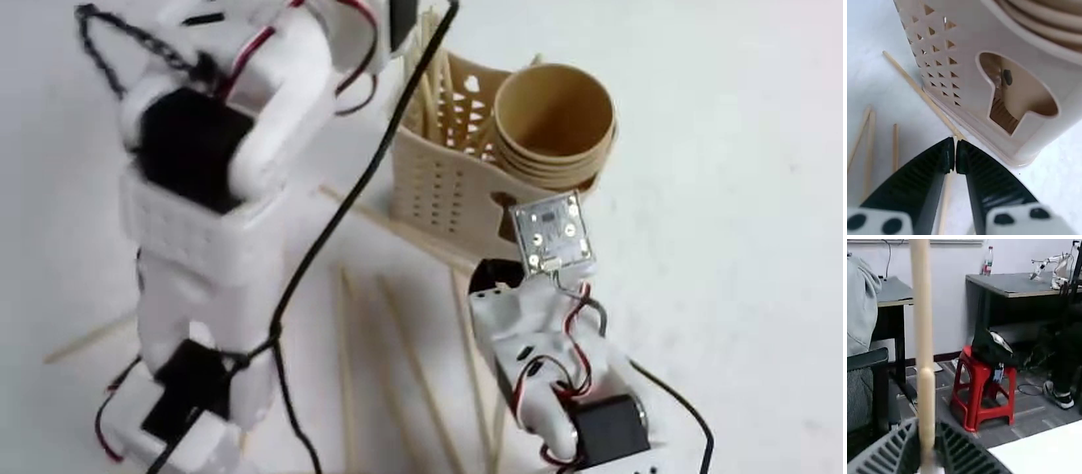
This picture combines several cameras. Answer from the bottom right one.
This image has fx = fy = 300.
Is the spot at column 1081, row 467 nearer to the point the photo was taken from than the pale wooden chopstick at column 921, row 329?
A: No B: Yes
A
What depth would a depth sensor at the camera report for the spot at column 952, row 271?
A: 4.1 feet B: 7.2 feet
B
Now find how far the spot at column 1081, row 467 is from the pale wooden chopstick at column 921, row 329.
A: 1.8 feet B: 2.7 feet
A
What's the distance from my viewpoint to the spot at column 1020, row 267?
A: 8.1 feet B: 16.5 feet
A
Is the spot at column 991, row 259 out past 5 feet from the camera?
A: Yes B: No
A
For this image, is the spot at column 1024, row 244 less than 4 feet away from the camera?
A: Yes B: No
B
